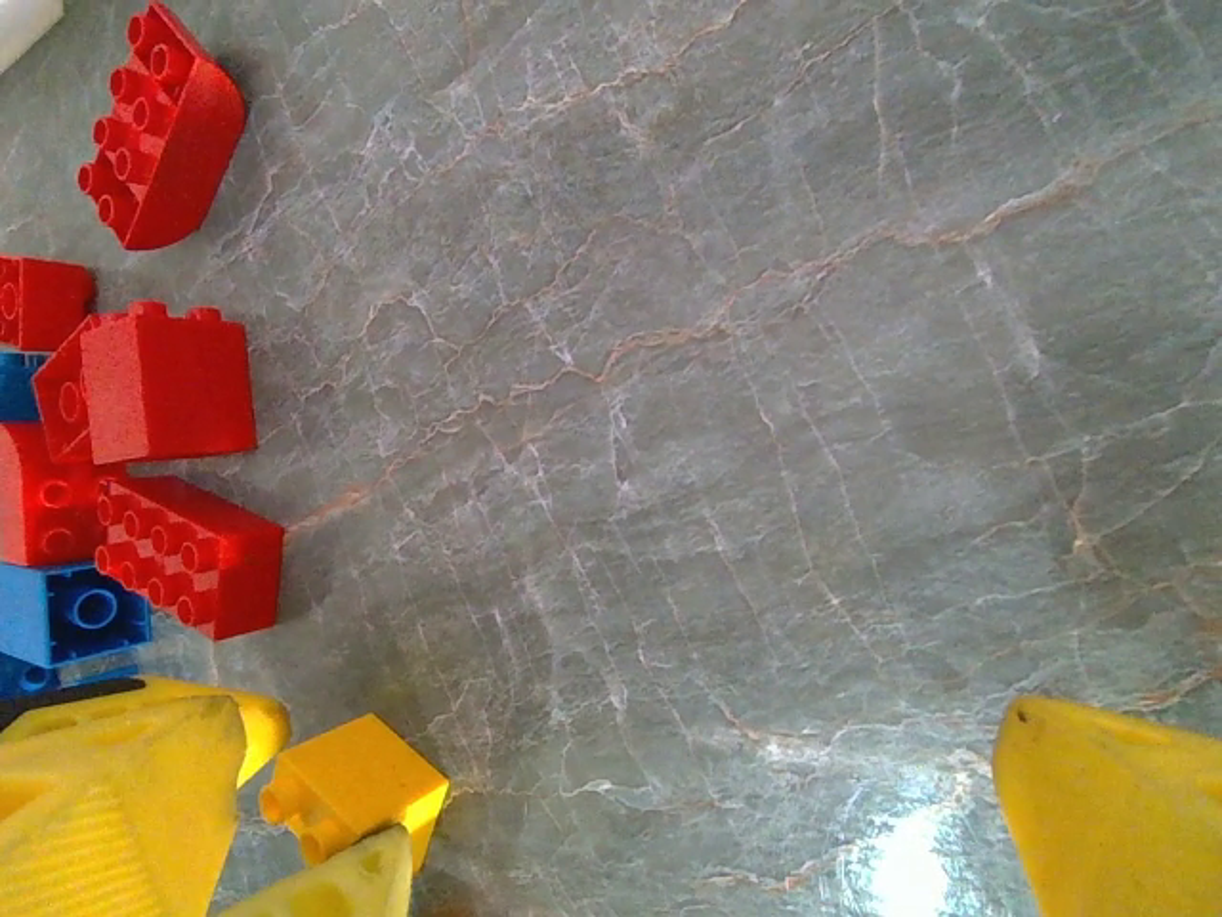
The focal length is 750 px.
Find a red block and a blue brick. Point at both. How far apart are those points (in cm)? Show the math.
Red block: at (167, 142), depth: about 20.7 cm
Blue brick: at (65, 616), depth: about 24.4 cm
Offset across the image: about 15.2 cm
Depth offset = 24.4 - 20.7 = 3.7 cm
Distance = sqrt(offset across the image^2 + depth offset^2) = sqrt(15.2^2 + 3.7^2) = 15.6 cm
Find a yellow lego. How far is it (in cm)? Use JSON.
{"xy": [354, 782], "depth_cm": 17.9}
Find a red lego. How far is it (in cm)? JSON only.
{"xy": [44, 295], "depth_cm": 25.6}
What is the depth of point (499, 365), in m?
0.173
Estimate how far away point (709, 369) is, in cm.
14.6
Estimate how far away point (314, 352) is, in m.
0.208
